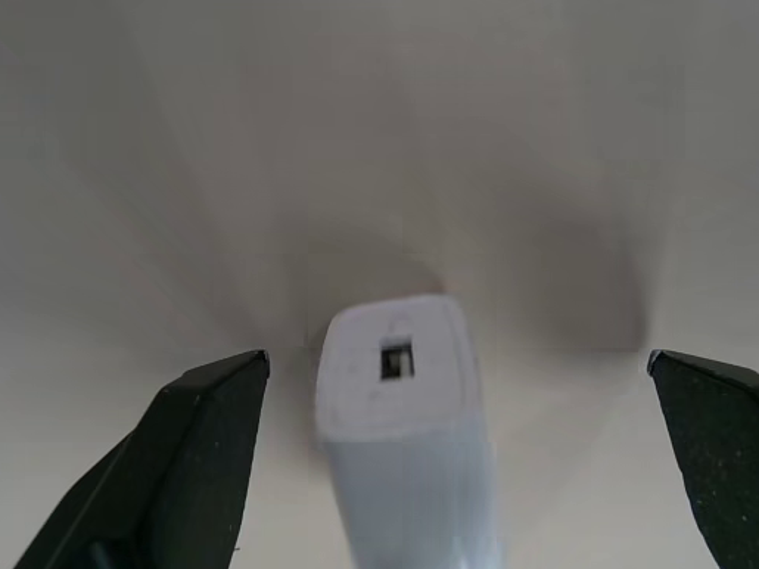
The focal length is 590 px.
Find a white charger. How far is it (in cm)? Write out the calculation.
Position in the image: (400, 409)
Edge pixels: (336, 492), (490, 466)
Apparent size = √((490 − 336)² + (492 − 466)²) = 156 px
Physical size ≈ 2.2 cm
Depth = focal length × physical size / apparent size = 590 × 2.2 / 156 = 8.3 cm
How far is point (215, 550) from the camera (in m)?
0.074
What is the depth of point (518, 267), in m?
0.099
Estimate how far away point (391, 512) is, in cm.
8.1
